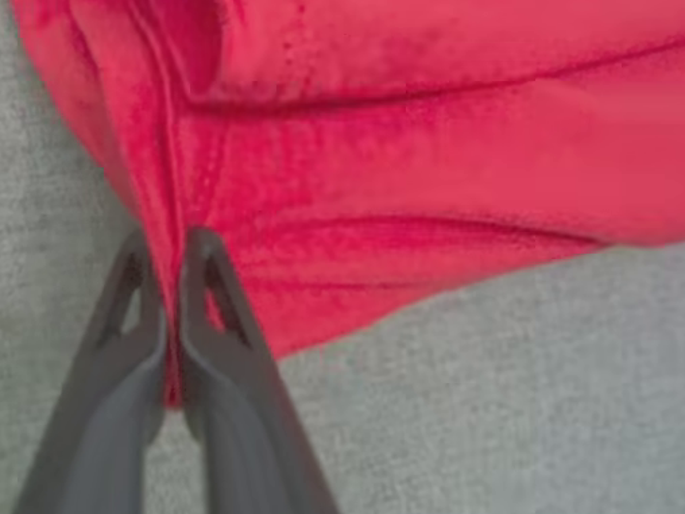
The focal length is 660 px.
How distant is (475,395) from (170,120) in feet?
0.32

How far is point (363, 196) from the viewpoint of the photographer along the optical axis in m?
0.14

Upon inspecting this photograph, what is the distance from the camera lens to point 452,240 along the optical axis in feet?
0.53

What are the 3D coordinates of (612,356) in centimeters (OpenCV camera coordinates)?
(6.8, 2.5, 19.3)

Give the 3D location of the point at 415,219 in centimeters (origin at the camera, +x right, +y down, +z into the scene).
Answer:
(1.6, -0.9, 15.5)

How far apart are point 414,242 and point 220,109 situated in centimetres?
5.6

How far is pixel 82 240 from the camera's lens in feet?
0.40

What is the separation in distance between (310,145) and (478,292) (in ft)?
0.20

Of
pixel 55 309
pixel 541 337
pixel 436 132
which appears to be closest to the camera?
pixel 55 309

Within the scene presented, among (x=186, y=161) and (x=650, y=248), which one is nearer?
(x=186, y=161)

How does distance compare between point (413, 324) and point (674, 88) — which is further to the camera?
point (674, 88)

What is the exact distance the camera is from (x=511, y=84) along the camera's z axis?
16.7 centimetres

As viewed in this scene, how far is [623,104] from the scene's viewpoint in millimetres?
185

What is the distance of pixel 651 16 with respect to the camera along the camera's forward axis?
18.3 centimetres

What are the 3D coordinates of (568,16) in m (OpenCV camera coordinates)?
(0.053, -0.057, 0.168)

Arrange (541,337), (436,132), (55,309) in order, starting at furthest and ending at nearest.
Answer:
(541,337), (436,132), (55,309)

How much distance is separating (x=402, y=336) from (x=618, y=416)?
7.0 cm

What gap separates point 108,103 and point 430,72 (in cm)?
7.0

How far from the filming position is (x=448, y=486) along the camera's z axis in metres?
0.17

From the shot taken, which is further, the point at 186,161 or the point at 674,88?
the point at 674,88

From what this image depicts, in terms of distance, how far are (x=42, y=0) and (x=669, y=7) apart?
0.16 m

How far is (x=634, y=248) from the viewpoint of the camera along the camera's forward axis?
0.20 meters

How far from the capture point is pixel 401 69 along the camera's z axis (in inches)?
5.54
